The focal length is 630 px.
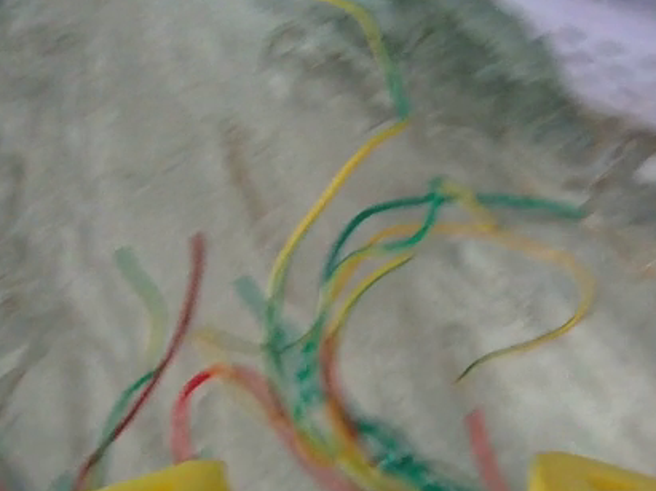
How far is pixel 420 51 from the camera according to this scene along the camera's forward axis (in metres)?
0.297

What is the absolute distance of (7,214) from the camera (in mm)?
429

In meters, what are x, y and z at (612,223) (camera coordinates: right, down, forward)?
(0.106, -0.008, 0.226)

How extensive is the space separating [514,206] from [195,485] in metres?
0.196

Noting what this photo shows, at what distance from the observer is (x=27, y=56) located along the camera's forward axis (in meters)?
0.483

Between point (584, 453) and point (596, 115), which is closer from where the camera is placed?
point (584, 453)

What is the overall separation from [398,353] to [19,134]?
1.109ft

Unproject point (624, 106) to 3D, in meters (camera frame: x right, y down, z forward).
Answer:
(0.111, -0.052, 0.225)

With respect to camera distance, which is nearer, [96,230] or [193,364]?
[193,364]

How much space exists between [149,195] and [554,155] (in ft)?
0.738

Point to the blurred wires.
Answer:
(337,394)

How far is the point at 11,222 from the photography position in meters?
0.423

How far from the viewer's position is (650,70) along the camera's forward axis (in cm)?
18.3

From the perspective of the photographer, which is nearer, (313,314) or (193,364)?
(313,314)

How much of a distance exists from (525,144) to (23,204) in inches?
12.96

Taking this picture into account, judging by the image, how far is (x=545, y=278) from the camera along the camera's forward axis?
232mm

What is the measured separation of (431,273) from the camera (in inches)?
10.13

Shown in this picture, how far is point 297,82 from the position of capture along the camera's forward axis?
0.331 meters
